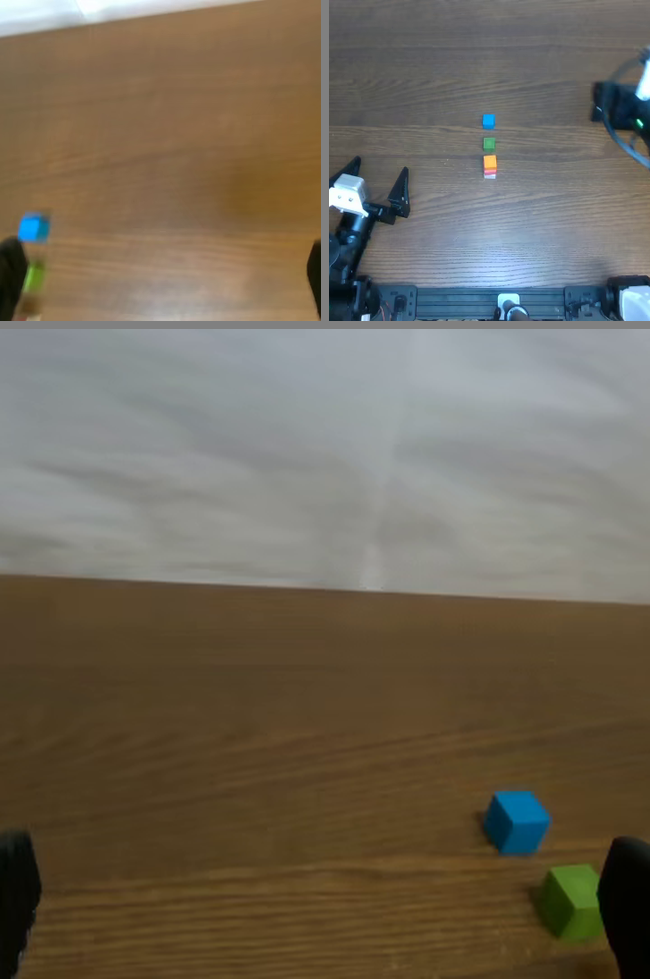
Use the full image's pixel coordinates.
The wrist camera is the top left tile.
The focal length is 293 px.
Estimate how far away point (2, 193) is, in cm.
42.7
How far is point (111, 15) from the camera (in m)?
0.52
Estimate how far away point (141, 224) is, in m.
0.38
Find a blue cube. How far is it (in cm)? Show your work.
Location: (33, 227)
Opposite edges: (19, 228), (49, 228)
Size in the image = 49 − 19 = 30 px
Actual size ≈ 3.7 cm
Depth = focal length × actual size / size in the image = 293 × 3.7 / 30 = 36.1 cm
